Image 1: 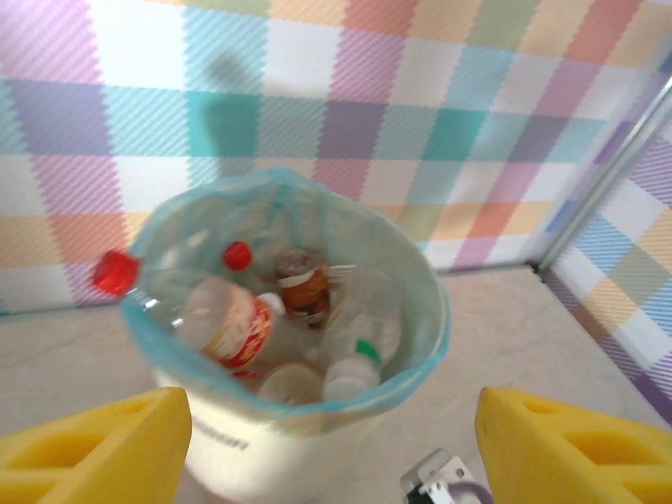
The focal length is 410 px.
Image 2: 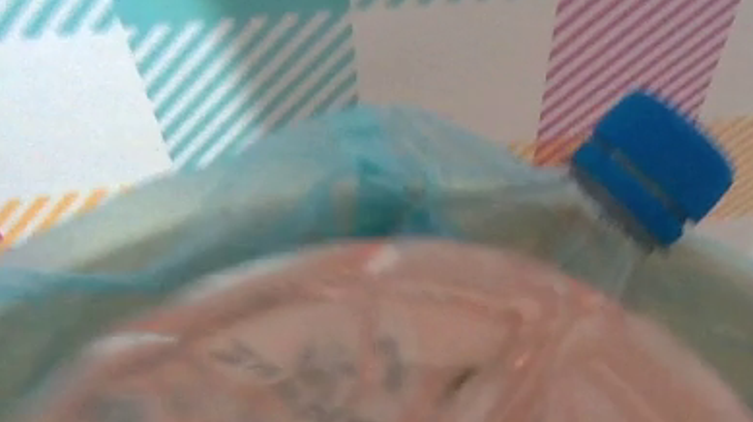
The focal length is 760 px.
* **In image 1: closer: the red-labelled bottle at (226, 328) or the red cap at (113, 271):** The red cap.
